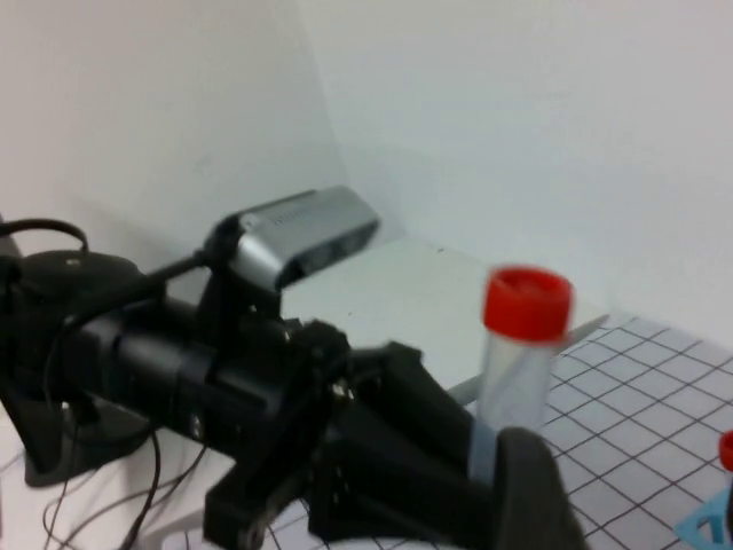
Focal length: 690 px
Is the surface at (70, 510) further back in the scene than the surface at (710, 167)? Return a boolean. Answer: True
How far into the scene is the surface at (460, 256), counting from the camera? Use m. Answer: Approx. 1.137 metres.
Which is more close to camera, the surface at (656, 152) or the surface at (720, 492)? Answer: The surface at (720, 492).
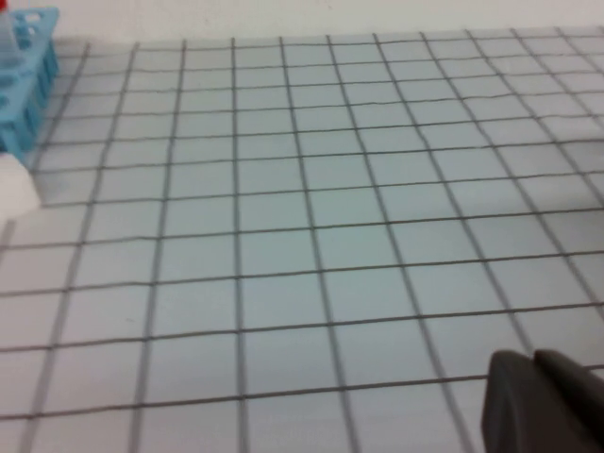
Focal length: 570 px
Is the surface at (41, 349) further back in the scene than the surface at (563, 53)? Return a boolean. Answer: False
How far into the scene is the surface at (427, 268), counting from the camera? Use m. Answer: Approx. 0.320 metres.
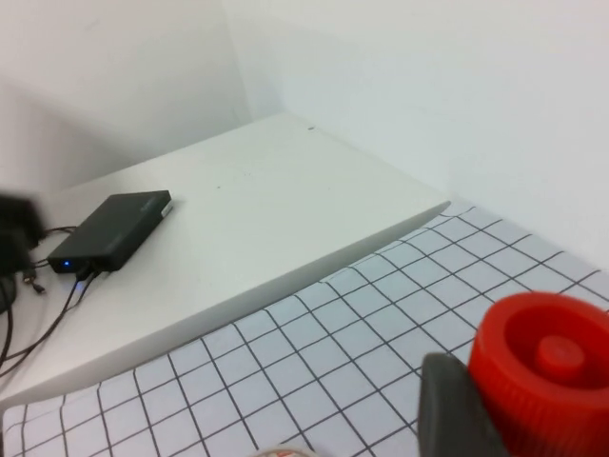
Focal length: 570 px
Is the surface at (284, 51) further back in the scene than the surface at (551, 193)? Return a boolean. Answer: True
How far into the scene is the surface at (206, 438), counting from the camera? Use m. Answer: Approx. 0.502 metres.
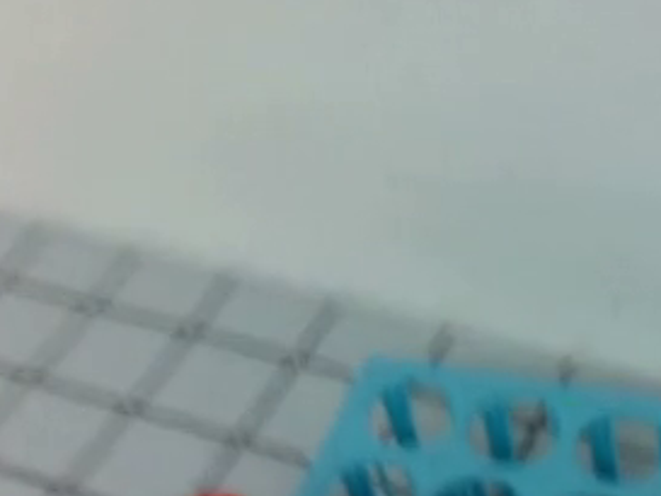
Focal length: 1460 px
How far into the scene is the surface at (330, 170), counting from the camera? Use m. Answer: Approx. 0.429 metres.
